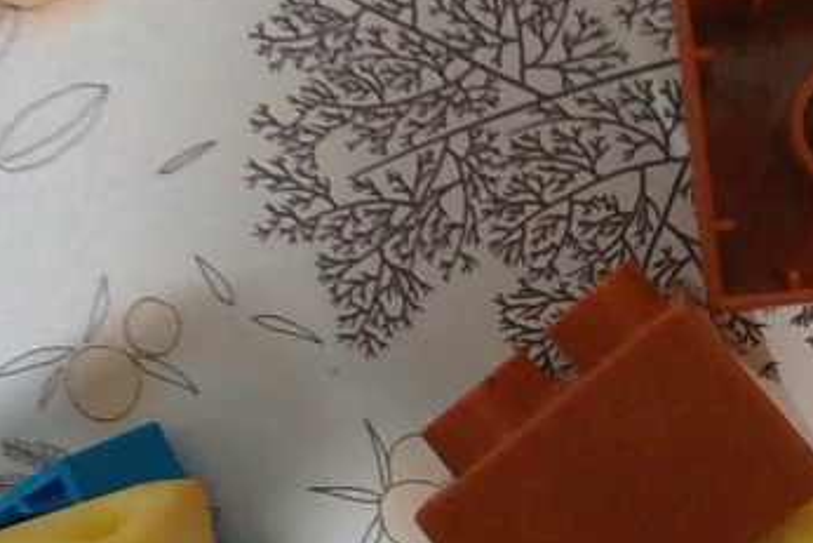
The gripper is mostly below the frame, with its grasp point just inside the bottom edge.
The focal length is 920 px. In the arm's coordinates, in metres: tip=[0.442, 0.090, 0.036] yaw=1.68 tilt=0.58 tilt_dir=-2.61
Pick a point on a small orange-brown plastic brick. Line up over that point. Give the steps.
Small orange-brown plastic brick: pixel (605, 492)
Going straight down, the gripper lands at: (465, 523)
Gap right in the image ≈ 0.016 m
Gap up in the image ≈ 0.008 m
Image right, in the arm's axes = (cos(yaw), sin(yaw)) = (cos(1.68), sin(1.68)) = (-0.109, 0.994)
Image up, in the arm's axes = (-sin(yaw), cos(yaw)) = (-0.994, -0.109)
Move = gap right × image right + gap up × image up = 0.016 × (-0.109, 0.994) + 0.008 × (-0.994, -0.109) = (-0.010, 0.015) m
Goal = tip + move = (0.442, 0.090) + (-0.010, 0.015) = (0.432, 0.105) m
Distance to move = √((-0.010)² + 0.015²) = 0.018 m
Lined up before moving (within 0.02 m)? 0.018 < 0.02, so yes
